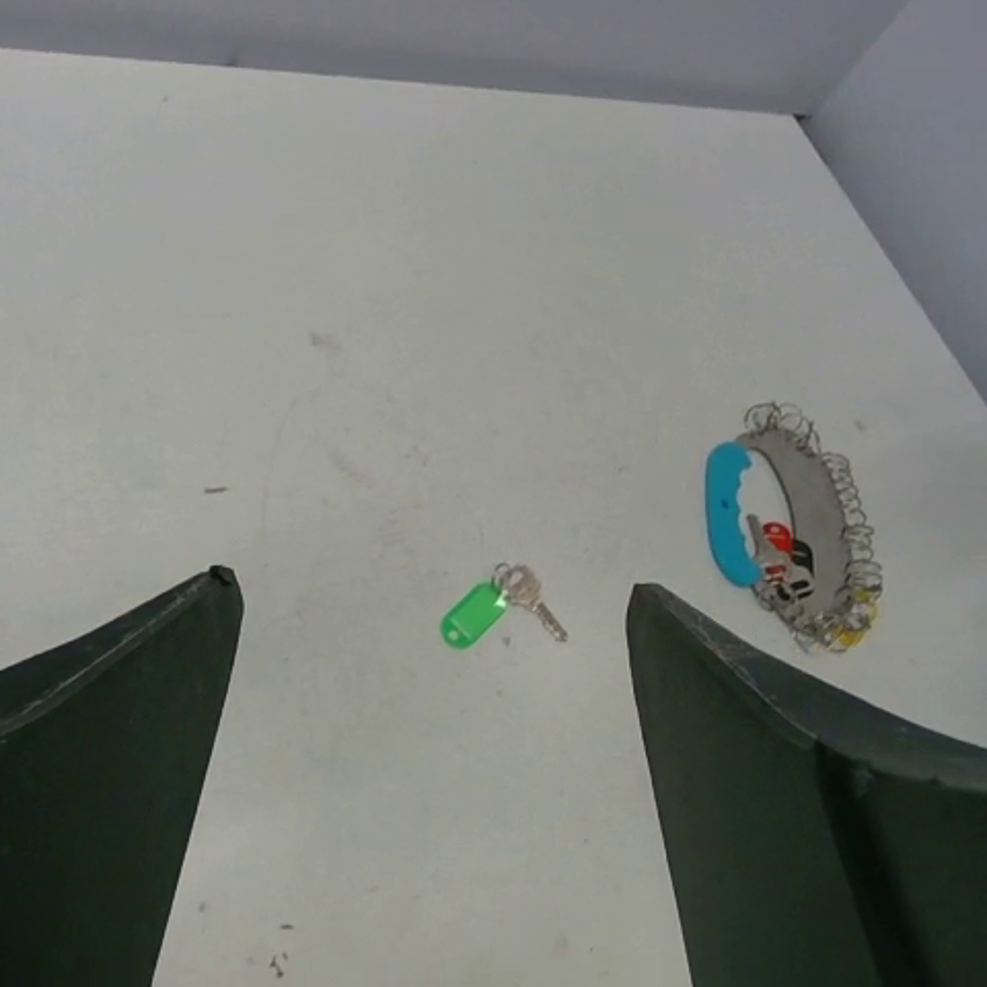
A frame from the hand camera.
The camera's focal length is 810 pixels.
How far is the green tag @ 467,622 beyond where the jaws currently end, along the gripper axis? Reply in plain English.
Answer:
In the pointing direction, the distance still to close between the jaws and the green tag @ 467,622 is 6.3 in.
